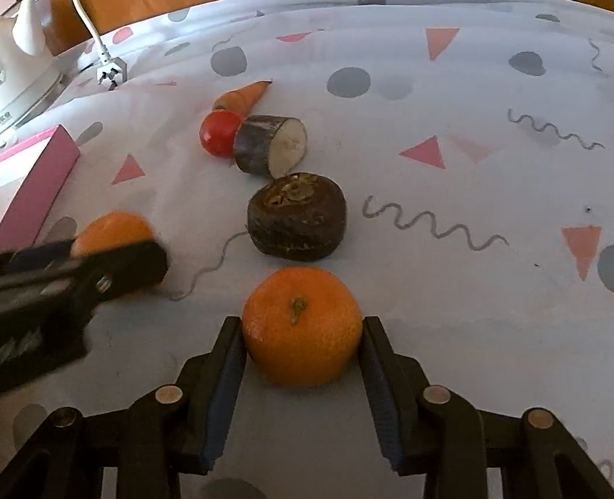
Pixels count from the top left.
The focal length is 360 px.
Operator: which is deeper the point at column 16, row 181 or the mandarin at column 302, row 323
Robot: the point at column 16, row 181
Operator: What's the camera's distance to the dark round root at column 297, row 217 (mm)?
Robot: around 143 millimeters
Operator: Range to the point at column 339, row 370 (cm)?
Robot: around 10.7 centimeters
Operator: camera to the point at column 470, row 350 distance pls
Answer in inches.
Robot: around 4.6 inches
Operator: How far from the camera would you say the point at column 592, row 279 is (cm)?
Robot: around 12.0 centimeters
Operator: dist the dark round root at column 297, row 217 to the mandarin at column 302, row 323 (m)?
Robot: around 0.054 meters
